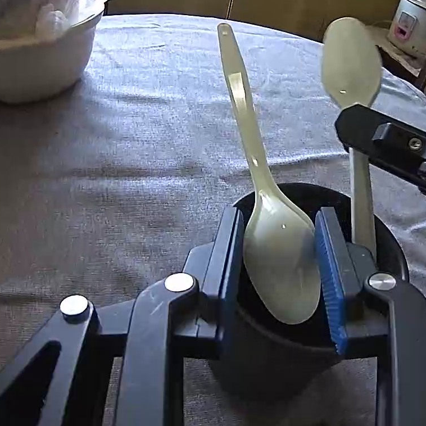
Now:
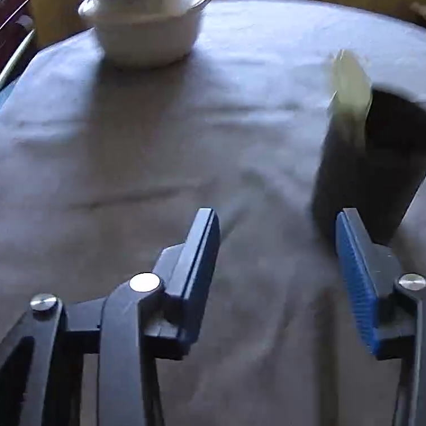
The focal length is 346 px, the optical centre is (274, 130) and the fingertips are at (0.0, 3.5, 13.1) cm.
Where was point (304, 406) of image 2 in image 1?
out of view
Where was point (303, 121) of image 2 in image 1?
[202, 190]
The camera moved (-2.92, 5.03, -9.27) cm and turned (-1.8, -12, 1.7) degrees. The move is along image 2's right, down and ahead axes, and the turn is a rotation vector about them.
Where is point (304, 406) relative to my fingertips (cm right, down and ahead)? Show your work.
Match in image 1: out of view, so can't triangulate
Estimated depth ≈ 15.6 cm
Right of the camera ≈ 1.7 cm
Down from the camera ≈ 16.4 cm
Offset = (right, down, depth) − fingertips = (1.7, 16.4, 15.6) − (0.0, 3.5, 13.1) = (1.7, 12.9, 2.5) cm
Would closing now pinch that exact spot? no
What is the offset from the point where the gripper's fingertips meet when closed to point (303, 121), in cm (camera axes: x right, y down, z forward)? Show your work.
Match in image 1: (202, 190)
Lens distortion: small
Without the rotation = (202, 190) rotated by (1.8, 12, -1.7) degrees = (277, 179)
Disparity in y = 179 − 121 = 58 px
Pixels from centre = 179 − 130 = 49 px
Depth = (focal length × move down − pixels from centre × move ahead) / disparity = (346 × 5.03 − 49 × (-9.27)) / 58 = (1740.38 − (-454.23)) / 58 = 2194.61 / 58 = 37.8 cm
Right of the camera = (x − centre x) × depth / focal length = (303 − 274) × 37.8 / 346 = 3.2 cm
Down from the camera = (y − centre y) × depth / focal length = (121 − 130) × 37.8 / 346 = -1.0 cm
Offset = (right, down, depth) − fingertips = (3.2, -1.0, 37.8) − (0.0, 3.5, 13.1) = (3.2, -4.5, 24.7) cm
Would closing now pinch that exact spot? no
